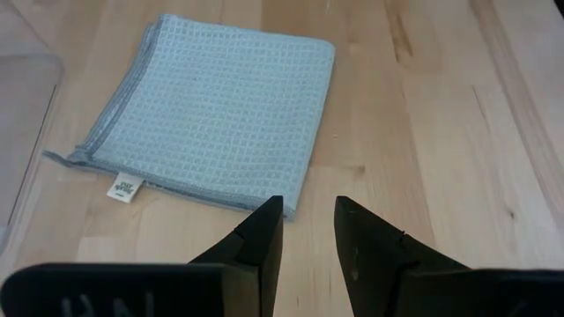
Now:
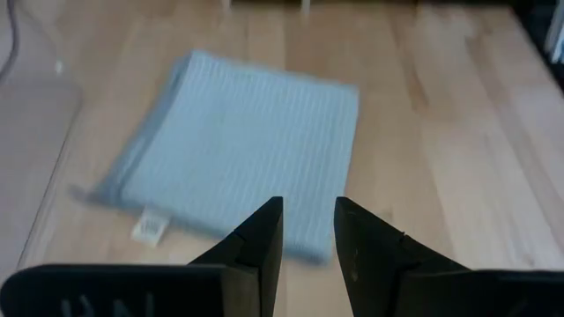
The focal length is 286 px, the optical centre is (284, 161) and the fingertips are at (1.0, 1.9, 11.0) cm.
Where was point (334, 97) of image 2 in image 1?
[307, 51]
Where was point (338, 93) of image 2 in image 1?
[312, 47]
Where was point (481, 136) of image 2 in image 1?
[469, 90]
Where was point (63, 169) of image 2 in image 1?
[48, 135]
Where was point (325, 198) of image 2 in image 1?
[295, 155]
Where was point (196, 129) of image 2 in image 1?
[168, 92]
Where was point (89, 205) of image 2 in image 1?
[68, 169]
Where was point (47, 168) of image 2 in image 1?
[30, 136]
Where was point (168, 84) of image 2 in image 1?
[141, 47]
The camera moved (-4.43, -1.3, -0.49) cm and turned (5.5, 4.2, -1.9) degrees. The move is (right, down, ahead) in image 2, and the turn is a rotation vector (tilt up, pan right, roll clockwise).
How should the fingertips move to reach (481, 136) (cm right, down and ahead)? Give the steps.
Match in image 1: (469, 90)
Lens distortion: small
Without the rotation = (469, 90) rotated by (-5.5, -4.2, 1.9) degrees = (439, 126)
Parallax in x = 439 - 481 = -42 px
Pixels from centre = 439 - 284 = 155 px
Depth = (focal length × move right - pixels from centre × move ahead) / parallax = (286 × (-4.43) - 155 × (-0.49)) / (-42) = (-1266.98 - (-75.95)) / (-42) = -1191.03 / (-42) = 28.4 cm
Right of the camera ≈ 19.8 cm
Down from the camera ≈ -2.4 cm
Offset = (right, down, depth) - fingertips = (19.8, -2.4, 28.4) - (1.0, 1.9, 11.0) = (18.8, -4.3, 17.4) cm
Between the fingers? no
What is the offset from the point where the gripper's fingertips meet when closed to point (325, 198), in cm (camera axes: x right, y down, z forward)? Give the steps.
Match in image 1: (295, 155)
Lens distortion: small
Without the rotation = (295, 155) rotated by (-5.5, -4.2, 1.9) degrees = (274, 183)
Parallax in x = 274 - 325 = -51 px
Pixels from centre = 274 - 284 = -10 px
Depth = (focal length × move right - pixels from centre × move ahead) / parallax = (286 × (-4.43) - (-10) × (-0.49)) / (-51) = (-1266.98 - 4.9) / (-51) = -1271.88 / (-51) = 24.9 cm
Right of the camera = (x - centre x) × depth / focal length = (325 - 284) × 24.9 / 286 = 3.6 cm
Down from the camera = (y - centre y) × depth / focal length = (198 - 161) × 24.9 / 286 = 3.2 cm
Offset = (right, down, depth) - fingertips = (3.6, 3.2, 24.9) - (1.0, 1.9, 11.0) = (2.6, 1.3, 13.9) cm
Between the fingers? no
